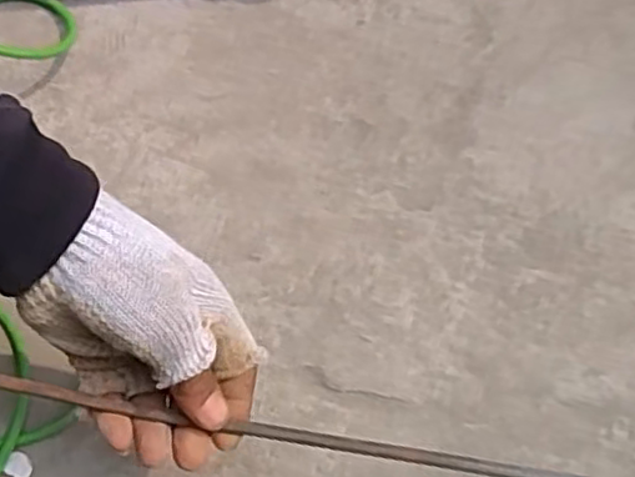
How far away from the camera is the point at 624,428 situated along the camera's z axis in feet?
1.86

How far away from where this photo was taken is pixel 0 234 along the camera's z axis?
13.02 inches

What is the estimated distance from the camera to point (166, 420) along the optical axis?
0.39 metres

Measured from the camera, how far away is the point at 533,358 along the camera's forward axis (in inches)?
22.63

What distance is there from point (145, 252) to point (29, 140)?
7.0 centimetres

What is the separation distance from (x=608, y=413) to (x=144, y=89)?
384 mm

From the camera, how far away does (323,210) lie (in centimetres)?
59.2

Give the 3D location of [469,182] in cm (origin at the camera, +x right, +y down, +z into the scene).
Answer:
(10.0, -3.8, 62.5)

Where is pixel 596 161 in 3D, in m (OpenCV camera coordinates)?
(0.188, -0.053, 0.649)

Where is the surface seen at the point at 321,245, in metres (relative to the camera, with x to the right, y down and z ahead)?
(-0.002, 0.005, 0.579)

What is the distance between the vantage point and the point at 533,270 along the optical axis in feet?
1.98

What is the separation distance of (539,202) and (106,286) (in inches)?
14.78

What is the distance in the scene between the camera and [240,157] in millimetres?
599

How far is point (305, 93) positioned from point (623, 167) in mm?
229

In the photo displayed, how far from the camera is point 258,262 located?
566 millimetres

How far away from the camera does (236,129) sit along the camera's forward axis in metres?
0.61

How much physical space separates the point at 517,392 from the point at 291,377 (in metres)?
0.14

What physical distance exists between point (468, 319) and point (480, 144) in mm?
137
